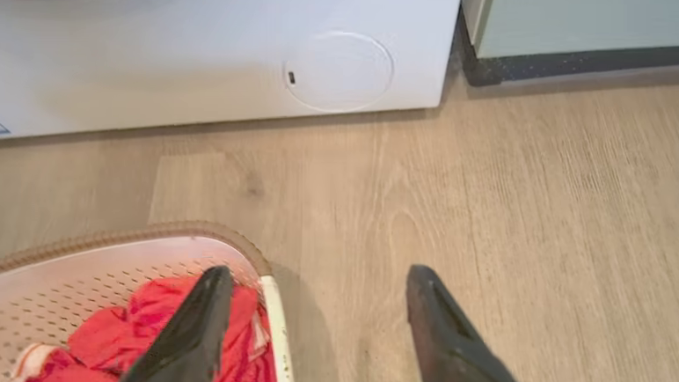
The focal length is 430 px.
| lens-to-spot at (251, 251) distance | 31.4 cm |
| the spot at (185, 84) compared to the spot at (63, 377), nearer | The spot at (63, 377) |
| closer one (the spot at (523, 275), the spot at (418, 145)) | The spot at (523, 275) |
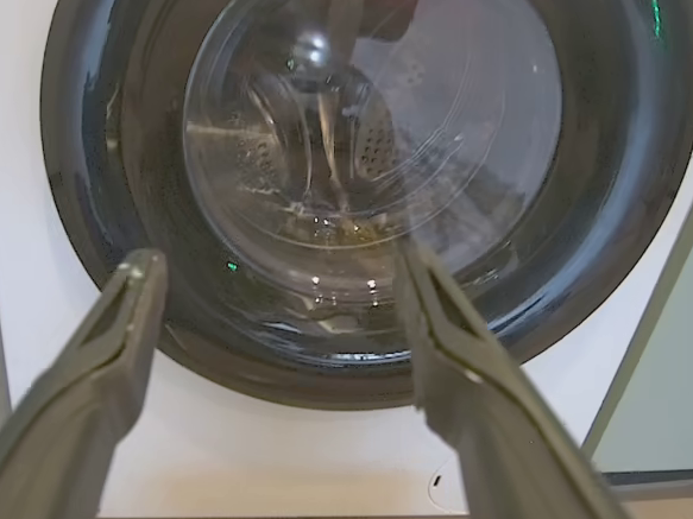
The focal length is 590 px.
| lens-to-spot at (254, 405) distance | 56.9 cm |
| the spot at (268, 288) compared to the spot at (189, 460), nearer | The spot at (268, 288) |
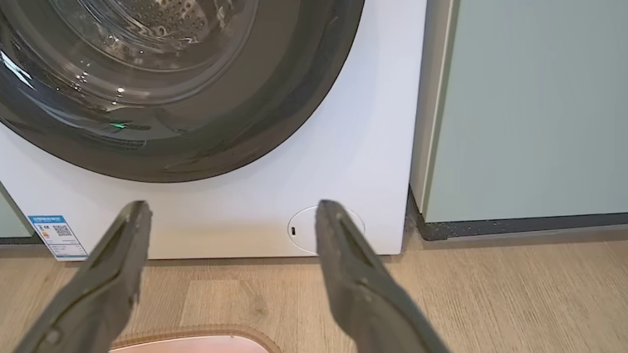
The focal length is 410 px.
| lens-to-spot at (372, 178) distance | 56.5 cm |
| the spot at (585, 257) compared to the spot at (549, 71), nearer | The spot at (549, 71) |
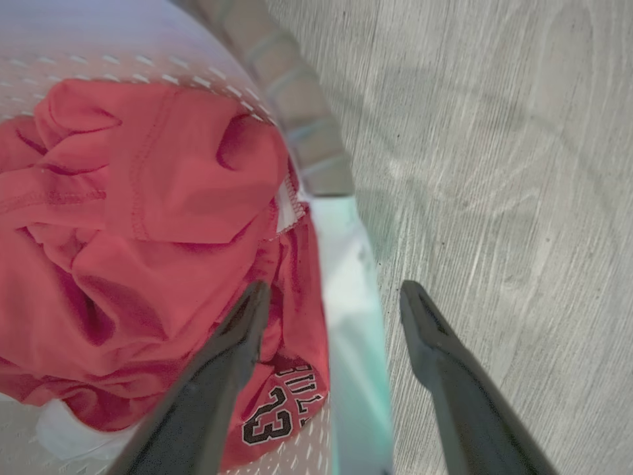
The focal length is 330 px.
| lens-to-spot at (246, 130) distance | 16.3 cm |
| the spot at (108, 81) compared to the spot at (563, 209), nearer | The spot at (108, 81) |
